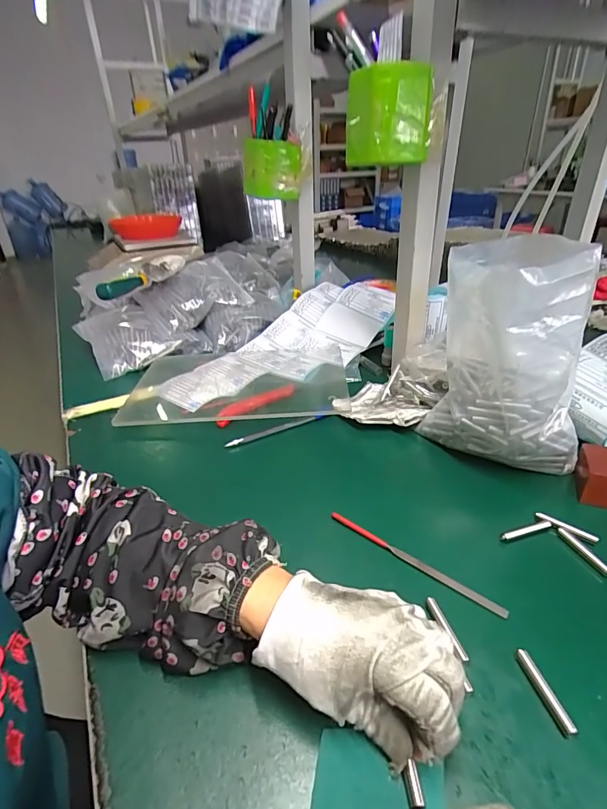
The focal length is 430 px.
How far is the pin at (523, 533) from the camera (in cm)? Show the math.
Edge pixels: (500, 540), (551, 523)
Real size ≈ 4.6 cm
Size in pixels = √((551 - 500)² + (540 - 523)²) = 54 px
Depth = focal length · real size / size in pixels = 430 · 4.6 / 54 = 36.6 cm
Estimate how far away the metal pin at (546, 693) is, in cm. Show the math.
Edge pixels: (517, 648), (572, 736)
Real size ≈ 6.4 cm
Size in pixels = √((572 - 517)² + (736 - 648)²) = 104 px
Depth = focal length · real size / size in pixels = 430 · 6.4 / 104 = 26.5 cm
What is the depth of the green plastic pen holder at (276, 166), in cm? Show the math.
Edge pixels: (273, 140), (273, 200)
Real size ≈ 9.5 cm
Size in pixels = 200 - 140 = 60 px
Depth = focal length · real size / size in pixels = 430 · 9.5 / 60 = 68.1 cm
